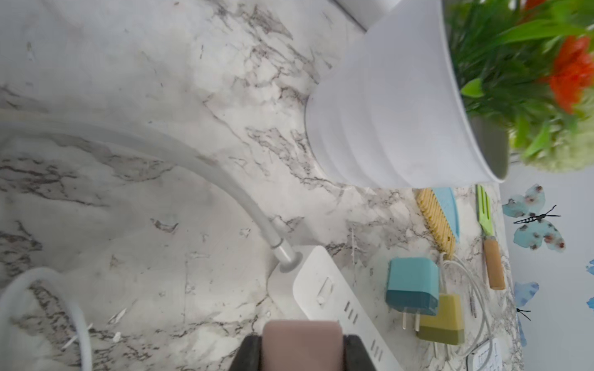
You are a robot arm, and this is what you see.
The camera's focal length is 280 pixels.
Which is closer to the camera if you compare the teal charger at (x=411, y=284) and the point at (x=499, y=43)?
the point at (x=499, y=43)

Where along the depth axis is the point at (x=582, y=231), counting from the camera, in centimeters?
63.2 centimeters

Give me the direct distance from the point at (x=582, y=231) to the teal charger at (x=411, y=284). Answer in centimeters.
65.5 centimeters

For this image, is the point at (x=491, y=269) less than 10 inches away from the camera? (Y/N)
N

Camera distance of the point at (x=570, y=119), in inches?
5.6 inches

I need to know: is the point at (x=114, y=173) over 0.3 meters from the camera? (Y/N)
N

